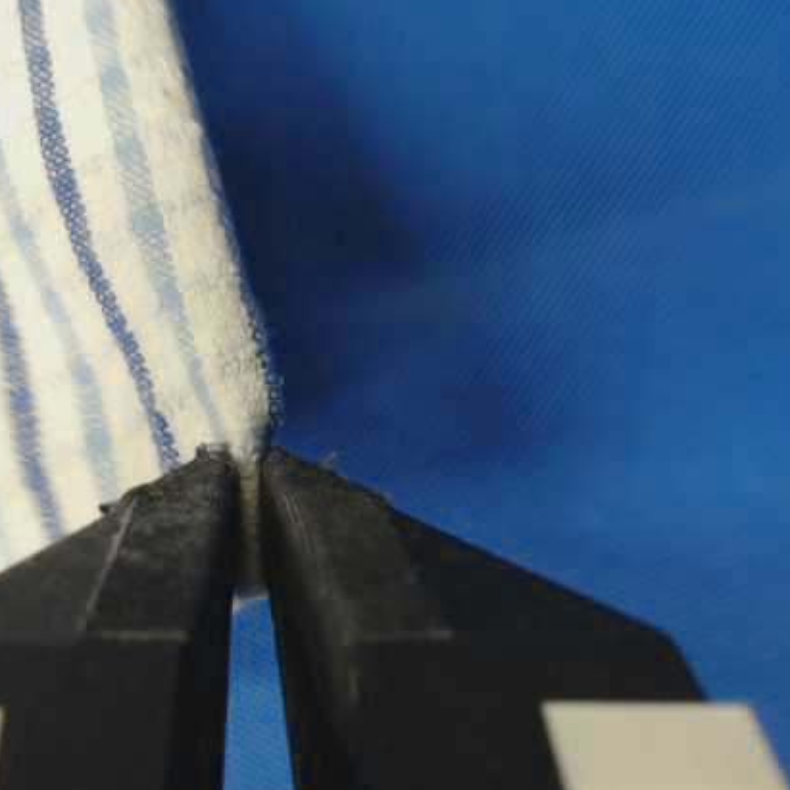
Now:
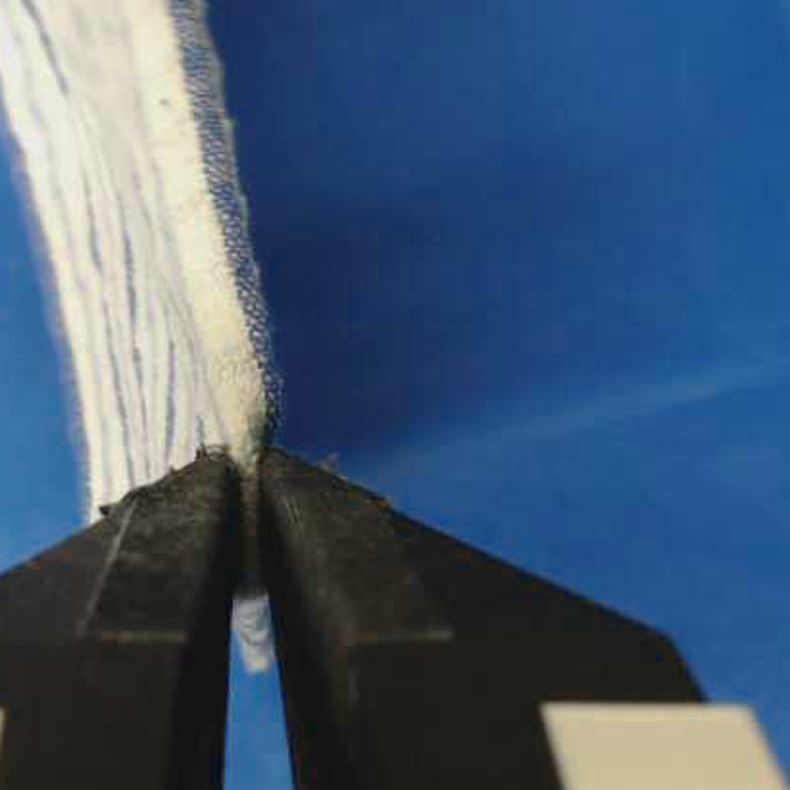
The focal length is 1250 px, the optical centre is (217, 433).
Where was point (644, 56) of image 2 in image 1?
out of view
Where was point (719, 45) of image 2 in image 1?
out of view
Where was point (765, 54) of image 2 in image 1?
out of view
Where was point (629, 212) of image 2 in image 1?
out of view
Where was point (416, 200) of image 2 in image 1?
out of view
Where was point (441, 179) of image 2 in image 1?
out of view
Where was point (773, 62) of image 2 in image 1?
out of view
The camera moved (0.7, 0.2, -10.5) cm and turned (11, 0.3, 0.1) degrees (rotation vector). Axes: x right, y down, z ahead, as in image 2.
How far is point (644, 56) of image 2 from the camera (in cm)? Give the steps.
Same point in image 1: out of view, so can't triangulate
Depth by eye ~ 35.7 cm
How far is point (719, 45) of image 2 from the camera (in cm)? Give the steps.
Same point in image 1: out of view, so can't triangulate
Depth by eye ~ 35.5 cm
